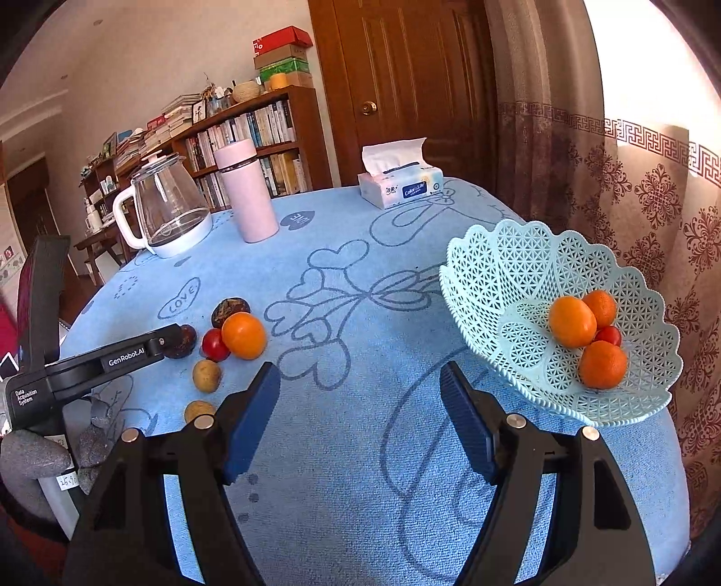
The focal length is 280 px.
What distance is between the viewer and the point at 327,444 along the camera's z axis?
0.155 m

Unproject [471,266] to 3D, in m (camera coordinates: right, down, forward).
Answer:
(0.096, -0.025, 0.218)

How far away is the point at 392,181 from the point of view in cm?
40.9

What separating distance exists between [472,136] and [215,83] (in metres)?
1.316

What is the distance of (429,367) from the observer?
19.1cm

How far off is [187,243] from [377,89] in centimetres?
108.8

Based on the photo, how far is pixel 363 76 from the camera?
0.974 metres

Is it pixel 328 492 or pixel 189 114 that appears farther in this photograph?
pixel 189 114

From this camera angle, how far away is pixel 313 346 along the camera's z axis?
0.224 meters

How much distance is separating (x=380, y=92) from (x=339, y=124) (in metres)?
0.254

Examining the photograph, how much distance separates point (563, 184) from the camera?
2.177 feet

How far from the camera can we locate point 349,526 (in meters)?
0.110

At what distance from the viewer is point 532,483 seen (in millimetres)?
46

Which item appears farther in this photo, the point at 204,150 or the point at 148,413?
the point at 204,150

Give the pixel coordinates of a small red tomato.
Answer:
[609, 335]

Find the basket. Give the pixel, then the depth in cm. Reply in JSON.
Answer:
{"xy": [505, 271], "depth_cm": 23.1}

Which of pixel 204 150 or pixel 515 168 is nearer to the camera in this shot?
pixel 515 168

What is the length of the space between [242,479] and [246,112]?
1.414m

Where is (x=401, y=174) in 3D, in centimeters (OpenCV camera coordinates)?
(7.2, -19.8, 41.8)
